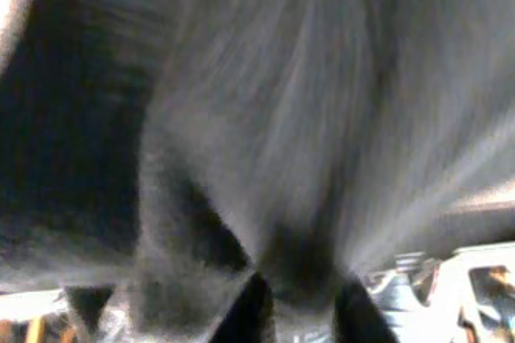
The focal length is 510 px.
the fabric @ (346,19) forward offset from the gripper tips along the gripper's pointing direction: 7.2 cm.
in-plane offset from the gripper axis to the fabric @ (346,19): Right by 1.1 cm, then up by 3.4 cm.
